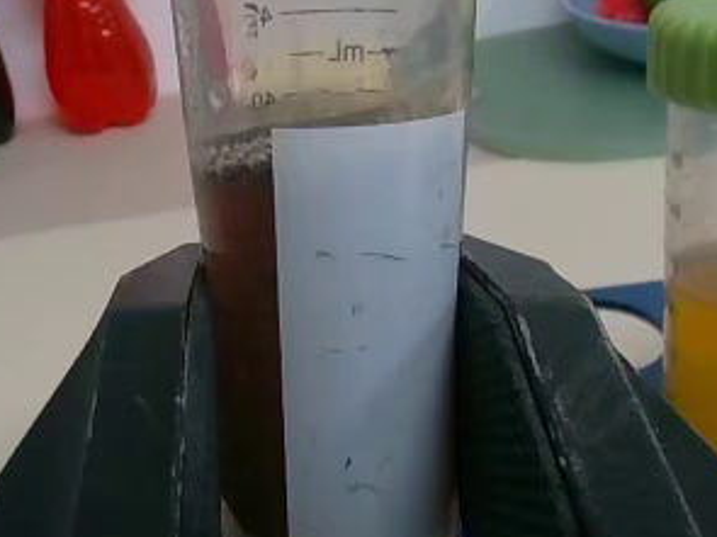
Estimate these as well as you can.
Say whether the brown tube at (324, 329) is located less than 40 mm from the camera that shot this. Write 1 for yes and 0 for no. 0
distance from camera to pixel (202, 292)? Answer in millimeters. 87
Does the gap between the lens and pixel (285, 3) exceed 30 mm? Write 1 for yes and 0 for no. 1
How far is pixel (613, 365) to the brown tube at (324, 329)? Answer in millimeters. 22
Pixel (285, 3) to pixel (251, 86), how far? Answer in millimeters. 7
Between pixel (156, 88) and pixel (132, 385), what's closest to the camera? pixel (132, 385)
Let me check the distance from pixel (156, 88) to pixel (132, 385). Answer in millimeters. 504
